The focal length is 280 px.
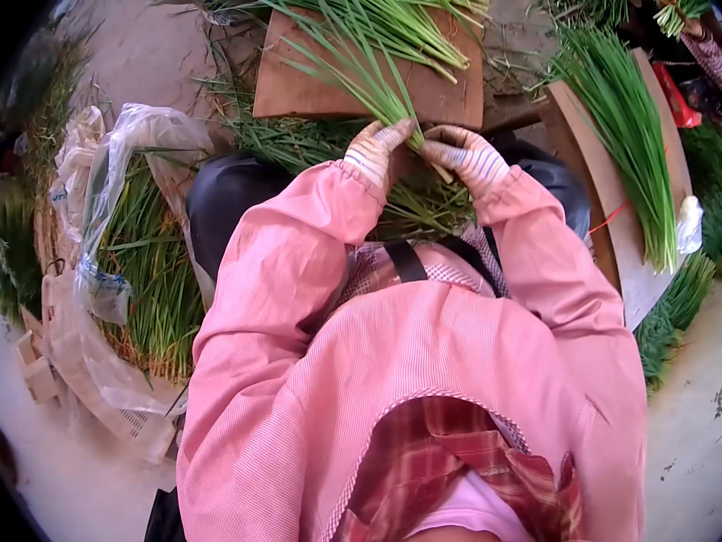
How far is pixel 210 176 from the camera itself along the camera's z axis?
0.280 meters

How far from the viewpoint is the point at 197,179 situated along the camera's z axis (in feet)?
0.950

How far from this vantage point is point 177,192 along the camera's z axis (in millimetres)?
425

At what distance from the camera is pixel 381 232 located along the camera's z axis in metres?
0.531

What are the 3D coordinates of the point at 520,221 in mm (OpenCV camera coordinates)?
(170, -54, 259)

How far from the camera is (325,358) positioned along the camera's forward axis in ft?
0.601

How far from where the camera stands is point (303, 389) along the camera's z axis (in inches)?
5.93

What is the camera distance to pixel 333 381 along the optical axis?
0.594 ft

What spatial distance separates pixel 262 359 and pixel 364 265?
0.228m

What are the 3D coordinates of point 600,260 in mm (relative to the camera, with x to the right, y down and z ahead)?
(518, -25, 436)

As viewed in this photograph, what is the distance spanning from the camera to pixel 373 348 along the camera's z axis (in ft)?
0.689

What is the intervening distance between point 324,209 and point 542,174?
0.315 meters

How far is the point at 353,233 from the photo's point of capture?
0.285 metres

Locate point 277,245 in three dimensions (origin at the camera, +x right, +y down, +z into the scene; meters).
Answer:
(-0.083, -0.025, 0.267)

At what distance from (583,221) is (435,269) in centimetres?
25.0
